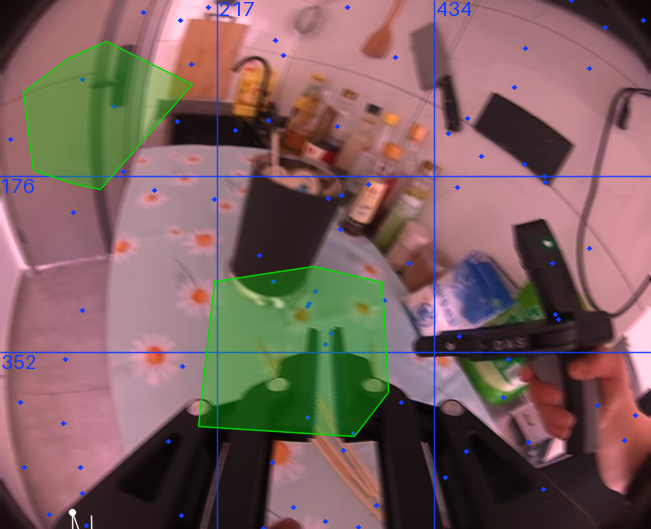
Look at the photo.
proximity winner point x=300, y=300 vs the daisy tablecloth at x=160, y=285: the daisy tablecloth at x=160, y=285
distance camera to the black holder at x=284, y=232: 25.2 cm
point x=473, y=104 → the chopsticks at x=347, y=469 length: 58.4 cm
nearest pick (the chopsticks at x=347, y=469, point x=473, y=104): the chopsticks at x=347, y=469
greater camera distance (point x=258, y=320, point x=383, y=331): point x=383, y=331
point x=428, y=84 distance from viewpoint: 39.9 cm
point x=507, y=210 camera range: 33.5 cm
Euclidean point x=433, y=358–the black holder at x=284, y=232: 29.7 cm
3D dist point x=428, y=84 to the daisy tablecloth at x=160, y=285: 59.7 cm
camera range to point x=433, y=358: 35.6 cm
